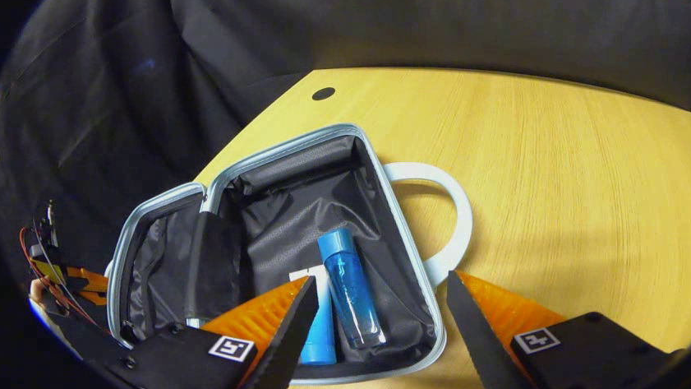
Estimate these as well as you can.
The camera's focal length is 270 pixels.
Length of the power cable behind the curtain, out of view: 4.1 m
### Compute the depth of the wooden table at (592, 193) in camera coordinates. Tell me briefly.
Relative to the camera, the wooden table at (592, 193) sits at a depth of 22.2 cm.

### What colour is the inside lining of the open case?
The lining of the case is black.

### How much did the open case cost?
The photo doesn't show what the case cost, so I can't tell.

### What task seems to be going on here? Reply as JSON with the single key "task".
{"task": "packing toiletries into a case or taking them out"}

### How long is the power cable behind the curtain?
The power cable behind the curtain is 4.1 m long.

